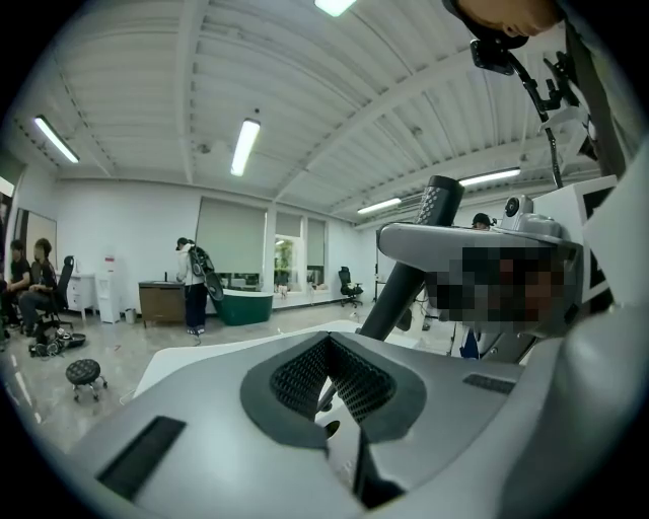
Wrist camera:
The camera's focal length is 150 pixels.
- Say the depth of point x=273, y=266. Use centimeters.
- Close to 362.9 centimeters.
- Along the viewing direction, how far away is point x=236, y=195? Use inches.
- Its depth is about 121.1 inches.
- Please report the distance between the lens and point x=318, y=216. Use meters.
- Maybe 4.516 meters.
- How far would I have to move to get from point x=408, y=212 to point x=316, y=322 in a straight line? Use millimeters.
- They're about 3612 millimeters apart.
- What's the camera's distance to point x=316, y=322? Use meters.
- I'd say 2.899 meters.
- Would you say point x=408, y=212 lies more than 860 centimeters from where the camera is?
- No.
